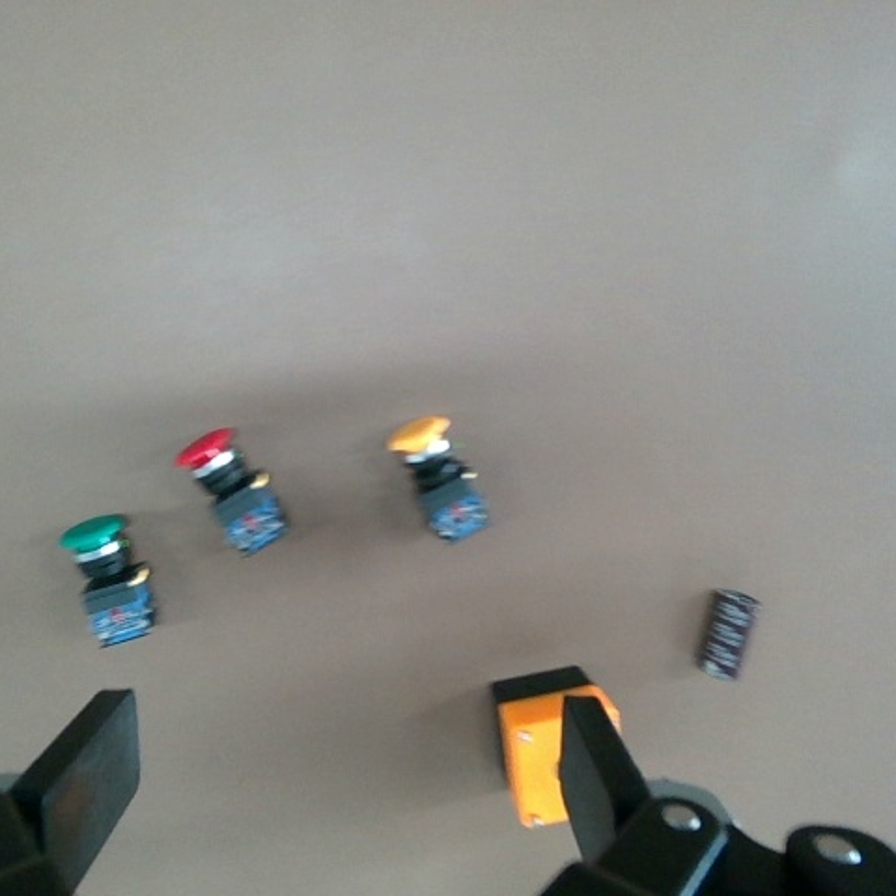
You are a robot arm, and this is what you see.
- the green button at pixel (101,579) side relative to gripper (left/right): left
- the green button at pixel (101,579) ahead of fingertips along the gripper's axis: 30 cm
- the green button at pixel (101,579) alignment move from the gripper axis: left by 18 cm, then down by 6 cm
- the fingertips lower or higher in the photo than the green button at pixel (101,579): lower
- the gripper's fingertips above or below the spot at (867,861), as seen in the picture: above
